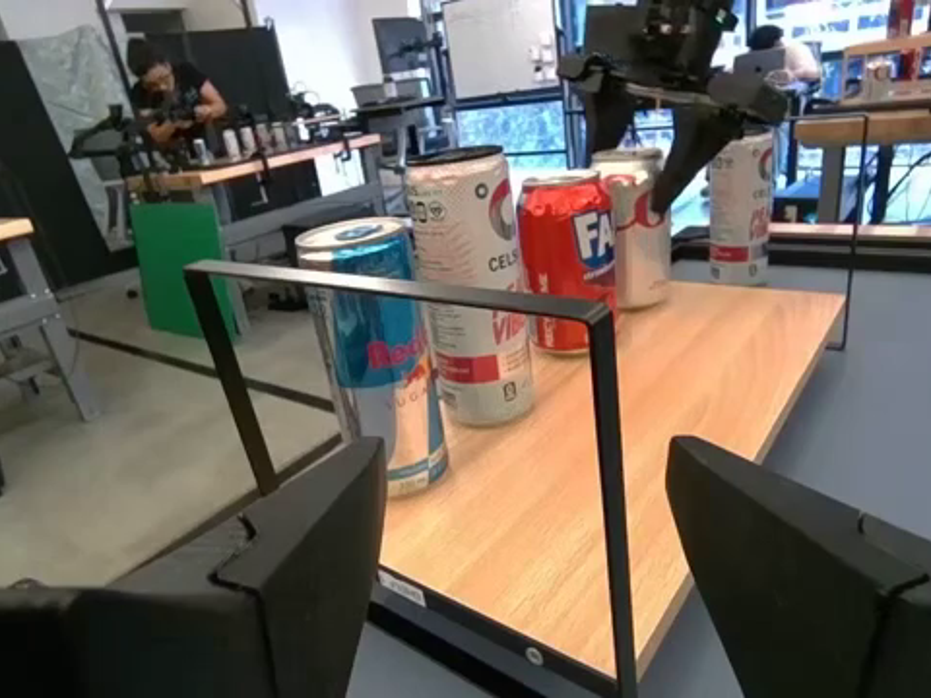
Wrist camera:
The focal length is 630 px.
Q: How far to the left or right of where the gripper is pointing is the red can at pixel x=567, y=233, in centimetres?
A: 5.5 cm right
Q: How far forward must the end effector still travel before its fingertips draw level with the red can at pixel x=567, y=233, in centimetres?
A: 32.5 cm
